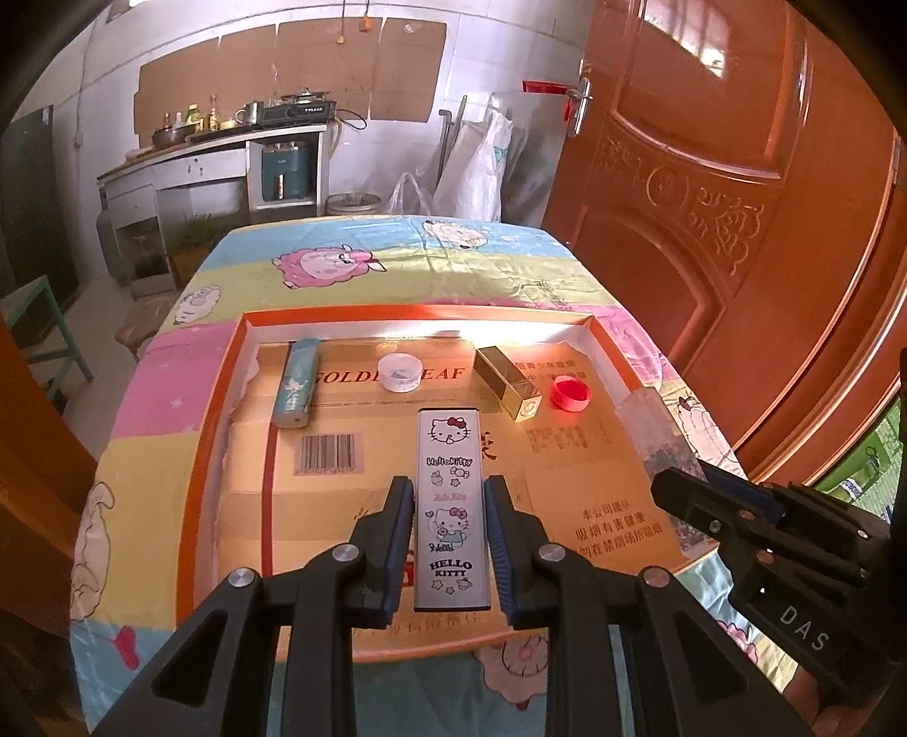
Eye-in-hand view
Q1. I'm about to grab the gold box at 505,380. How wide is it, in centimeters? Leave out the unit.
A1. 2.4

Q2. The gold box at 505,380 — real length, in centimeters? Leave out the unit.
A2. 6.3

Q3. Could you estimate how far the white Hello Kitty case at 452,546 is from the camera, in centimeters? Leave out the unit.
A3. 10.9

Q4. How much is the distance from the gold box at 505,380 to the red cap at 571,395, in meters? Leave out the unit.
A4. 0.059

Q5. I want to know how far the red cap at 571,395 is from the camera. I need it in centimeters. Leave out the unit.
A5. 25.3

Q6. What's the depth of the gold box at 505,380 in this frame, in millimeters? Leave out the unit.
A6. 233

